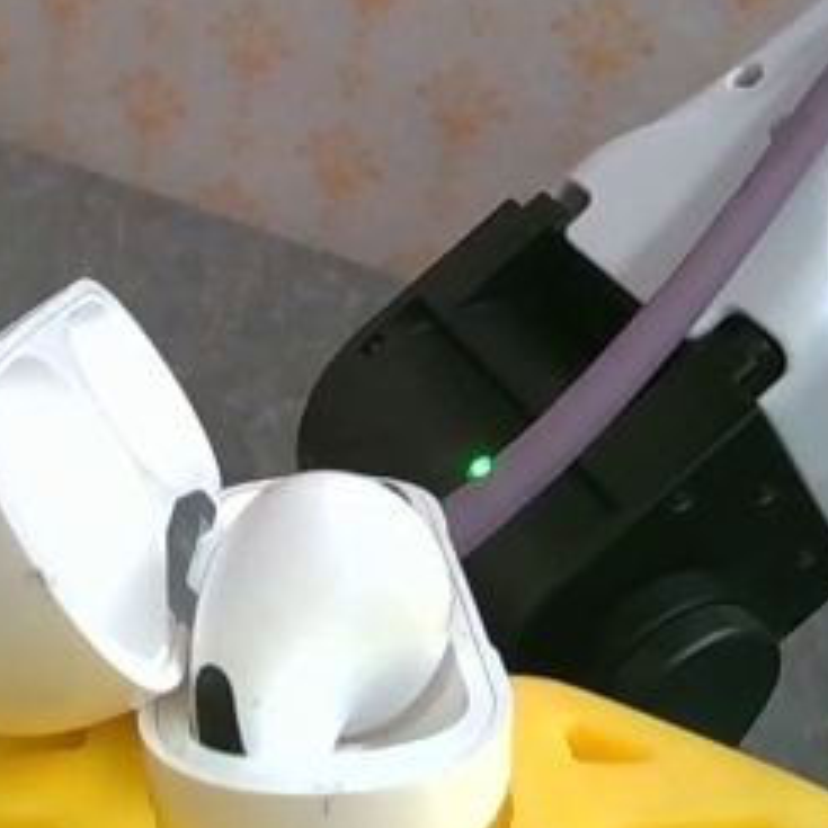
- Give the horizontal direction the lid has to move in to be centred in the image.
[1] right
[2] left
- 1
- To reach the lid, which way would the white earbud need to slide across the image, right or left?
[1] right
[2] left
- 2
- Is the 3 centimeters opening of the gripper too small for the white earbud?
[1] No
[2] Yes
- 1
